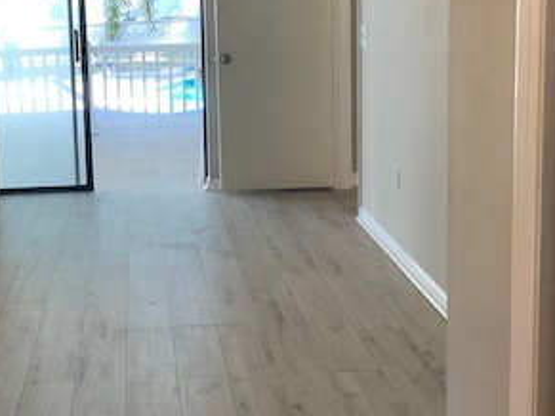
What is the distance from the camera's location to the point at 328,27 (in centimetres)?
586

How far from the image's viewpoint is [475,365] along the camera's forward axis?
1868 mm

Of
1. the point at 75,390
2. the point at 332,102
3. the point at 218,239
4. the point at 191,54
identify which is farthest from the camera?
the point at 191,54

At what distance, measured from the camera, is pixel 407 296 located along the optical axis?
4.23m

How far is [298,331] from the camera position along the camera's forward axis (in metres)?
3.82

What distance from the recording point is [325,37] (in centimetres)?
589

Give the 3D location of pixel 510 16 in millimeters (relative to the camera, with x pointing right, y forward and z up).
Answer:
(400, 1585, 336)

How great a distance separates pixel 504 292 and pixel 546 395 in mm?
186

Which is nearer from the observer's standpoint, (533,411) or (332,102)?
(533,411)

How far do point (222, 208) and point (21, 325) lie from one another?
207cm

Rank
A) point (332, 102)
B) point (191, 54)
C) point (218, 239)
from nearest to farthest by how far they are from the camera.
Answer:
point (218, 239), point (332, 102), point (191, 54)

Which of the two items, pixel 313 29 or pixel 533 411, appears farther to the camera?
pixel 313 29

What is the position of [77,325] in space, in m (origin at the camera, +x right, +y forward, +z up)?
(-0.87, 3.82, -0.51)

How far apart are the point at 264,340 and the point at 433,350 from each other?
67 centimetres

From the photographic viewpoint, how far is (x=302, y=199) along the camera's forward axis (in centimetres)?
590

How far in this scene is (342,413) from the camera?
3140mm

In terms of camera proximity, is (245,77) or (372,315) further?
(245,77)

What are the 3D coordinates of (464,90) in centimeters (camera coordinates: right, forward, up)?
(37, 181, 24)

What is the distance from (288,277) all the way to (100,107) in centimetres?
442

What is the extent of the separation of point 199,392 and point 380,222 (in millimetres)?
2093

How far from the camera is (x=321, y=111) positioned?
601cm

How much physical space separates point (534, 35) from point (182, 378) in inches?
87.0

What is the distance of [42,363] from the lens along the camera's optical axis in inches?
136
